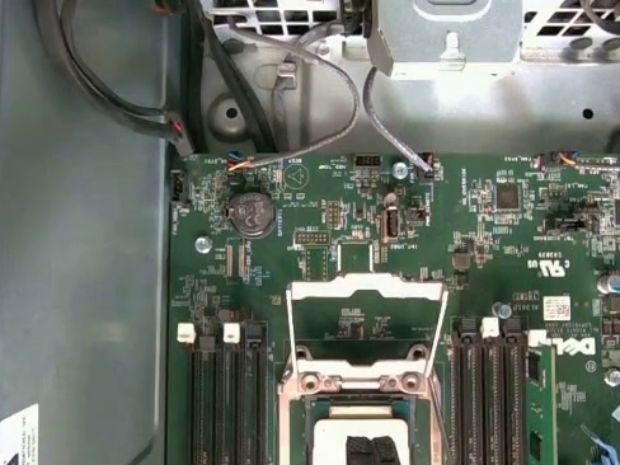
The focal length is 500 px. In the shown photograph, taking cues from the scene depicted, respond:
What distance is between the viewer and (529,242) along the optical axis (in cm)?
23.6

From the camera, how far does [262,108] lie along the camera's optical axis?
0.860ft

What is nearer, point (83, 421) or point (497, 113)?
point (83, 421)

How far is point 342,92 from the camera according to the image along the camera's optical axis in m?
0.26

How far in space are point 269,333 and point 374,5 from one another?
0.485ft

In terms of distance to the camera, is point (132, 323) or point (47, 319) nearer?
point (47, 319)

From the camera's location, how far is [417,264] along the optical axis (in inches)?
9.36

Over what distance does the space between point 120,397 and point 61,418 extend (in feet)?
0.14

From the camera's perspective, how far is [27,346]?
136 millimetres

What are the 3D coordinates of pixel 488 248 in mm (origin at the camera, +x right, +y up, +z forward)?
(86, -8, 237)

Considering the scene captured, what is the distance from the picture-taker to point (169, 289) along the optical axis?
0.801ft

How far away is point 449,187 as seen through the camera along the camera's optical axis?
0.789ft

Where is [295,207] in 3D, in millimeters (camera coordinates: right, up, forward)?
(-7, 12, 243)

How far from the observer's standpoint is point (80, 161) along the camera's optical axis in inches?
6.60

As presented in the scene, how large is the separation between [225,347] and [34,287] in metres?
0.11

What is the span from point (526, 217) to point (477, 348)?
6.7 cm

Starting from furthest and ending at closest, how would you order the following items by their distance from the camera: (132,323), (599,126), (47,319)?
(599,126) > (132,323) > (47,319)

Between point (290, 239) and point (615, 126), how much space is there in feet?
0.58

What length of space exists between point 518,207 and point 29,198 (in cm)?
20.2

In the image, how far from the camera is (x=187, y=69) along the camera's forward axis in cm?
26.5

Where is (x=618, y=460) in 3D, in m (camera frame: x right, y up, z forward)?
(0.136, -0.101, 0.210)

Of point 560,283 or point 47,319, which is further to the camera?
point 560,283

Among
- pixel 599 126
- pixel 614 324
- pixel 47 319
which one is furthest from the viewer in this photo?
pixel 599 126
